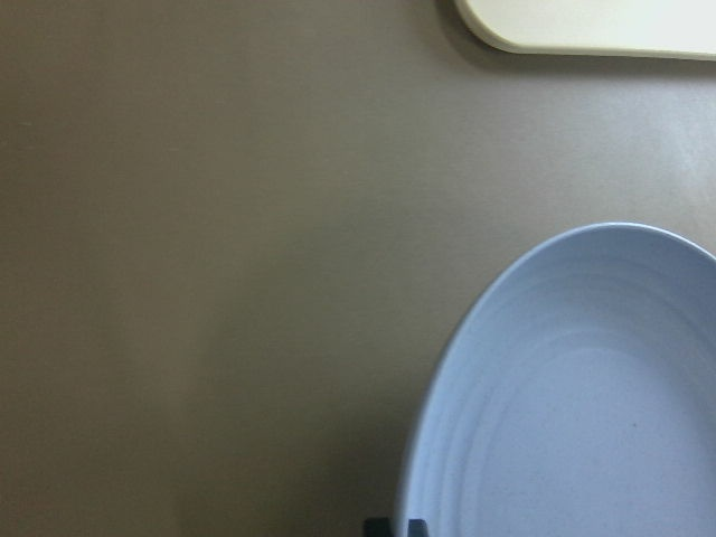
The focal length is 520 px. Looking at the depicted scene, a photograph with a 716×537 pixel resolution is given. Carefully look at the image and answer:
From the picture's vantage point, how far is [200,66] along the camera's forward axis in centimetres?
22.0

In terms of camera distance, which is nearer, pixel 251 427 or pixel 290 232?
pixel 251 427

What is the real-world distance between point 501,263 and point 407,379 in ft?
0.257

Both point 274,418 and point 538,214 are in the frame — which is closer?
point 274,418

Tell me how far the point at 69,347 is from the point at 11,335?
0.72 inches

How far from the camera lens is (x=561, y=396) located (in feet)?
0.678

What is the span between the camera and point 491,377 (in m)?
0.194

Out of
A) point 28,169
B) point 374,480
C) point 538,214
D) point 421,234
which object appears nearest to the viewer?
point 28,169

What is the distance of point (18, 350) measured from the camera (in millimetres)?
175

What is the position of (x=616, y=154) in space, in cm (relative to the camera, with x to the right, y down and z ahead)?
(15.1, -6.8, 30.4)

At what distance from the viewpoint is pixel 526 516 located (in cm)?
19.2

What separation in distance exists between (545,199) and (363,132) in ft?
0.350

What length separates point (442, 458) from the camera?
7.13 inches

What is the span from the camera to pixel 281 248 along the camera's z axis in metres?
0.216

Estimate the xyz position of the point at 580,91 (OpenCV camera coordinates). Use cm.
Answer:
(12.9, -10.5, 30.4)

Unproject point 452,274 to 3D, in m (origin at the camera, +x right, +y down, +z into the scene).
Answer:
(0.044, 0.001, 0.246)

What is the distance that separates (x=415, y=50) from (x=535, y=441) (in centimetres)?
19.3

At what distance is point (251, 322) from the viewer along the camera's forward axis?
0.205 m

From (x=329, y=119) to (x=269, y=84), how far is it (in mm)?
30

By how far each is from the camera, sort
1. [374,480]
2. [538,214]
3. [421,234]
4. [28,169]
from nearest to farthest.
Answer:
1. [28,169]
2. [374,480]
3. [421,234]
4. [538,214]

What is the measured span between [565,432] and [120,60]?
0.755 feet

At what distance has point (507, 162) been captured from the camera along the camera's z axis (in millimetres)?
272
